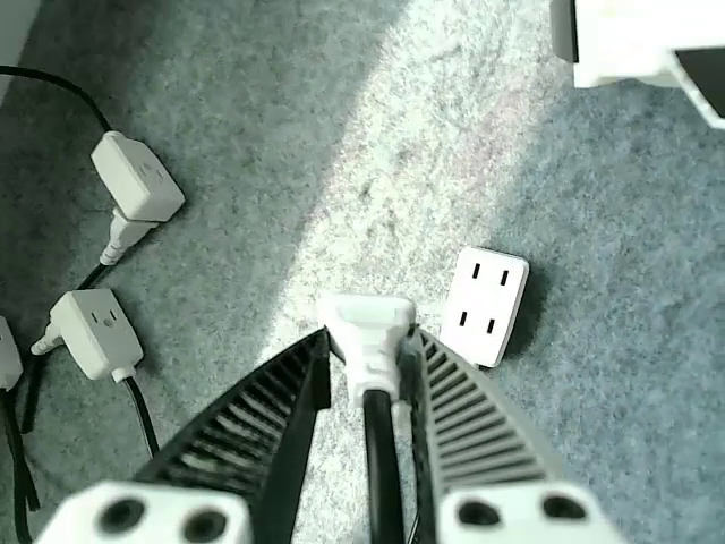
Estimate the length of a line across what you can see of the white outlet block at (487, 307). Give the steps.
True span ≈ 3.0 cm
Opposite edges: (447, 296), (516, 316)
Apparent span = sqrt((516 - 447)^2 + (316 - 296)^2) = 72 px
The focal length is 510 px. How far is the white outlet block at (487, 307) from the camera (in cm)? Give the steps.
Depth = focal length * true span / apparent span = 510 * 3.0 / 72 = 21.2 cm
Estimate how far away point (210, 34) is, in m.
0.296
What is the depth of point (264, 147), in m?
0.278
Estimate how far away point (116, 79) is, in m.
0.316
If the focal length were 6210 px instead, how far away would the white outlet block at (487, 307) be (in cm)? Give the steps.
Depth = focal length * true span / apparent span = 6210 * 3.0 / 72 = 258.8 cm
